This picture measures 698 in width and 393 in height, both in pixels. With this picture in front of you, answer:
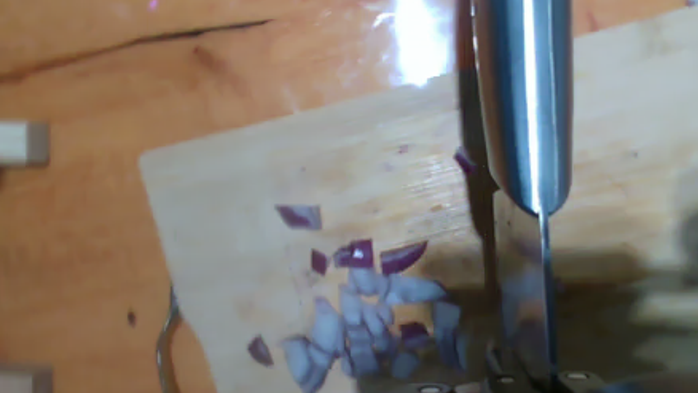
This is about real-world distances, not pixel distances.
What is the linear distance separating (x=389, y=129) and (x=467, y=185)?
4.4 centimetres

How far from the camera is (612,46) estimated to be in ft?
1.023

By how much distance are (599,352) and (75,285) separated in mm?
255

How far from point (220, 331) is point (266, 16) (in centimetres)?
15.1

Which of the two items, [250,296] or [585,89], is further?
[250,296]

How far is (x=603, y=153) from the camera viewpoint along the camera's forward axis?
315 mm

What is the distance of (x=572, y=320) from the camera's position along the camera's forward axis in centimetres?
32.1

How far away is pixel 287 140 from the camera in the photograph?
333 millimetres

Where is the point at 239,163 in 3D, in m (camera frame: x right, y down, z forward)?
(-0.050, -0.015, 0.336)

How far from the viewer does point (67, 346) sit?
1.215 feet

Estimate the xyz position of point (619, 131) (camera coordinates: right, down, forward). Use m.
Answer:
(0.120, -0.029, 0.314)

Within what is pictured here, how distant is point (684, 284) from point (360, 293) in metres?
0.145

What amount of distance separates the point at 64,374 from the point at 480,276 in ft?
0.702

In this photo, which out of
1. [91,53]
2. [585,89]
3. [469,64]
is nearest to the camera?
[585,89]

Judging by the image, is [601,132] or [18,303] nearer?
[601,132]

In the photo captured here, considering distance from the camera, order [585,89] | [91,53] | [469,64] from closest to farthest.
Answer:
[585,89] → [469,64] → [91,53]

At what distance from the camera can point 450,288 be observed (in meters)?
0.325

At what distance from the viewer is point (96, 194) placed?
0.363 m

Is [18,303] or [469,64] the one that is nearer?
[469,64]

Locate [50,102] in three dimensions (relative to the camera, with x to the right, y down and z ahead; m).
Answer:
(-0.145, -0.046, 0.363)

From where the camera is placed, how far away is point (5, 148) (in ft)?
1.135

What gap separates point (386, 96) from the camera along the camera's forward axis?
0.327m

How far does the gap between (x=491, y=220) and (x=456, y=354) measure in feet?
0.205
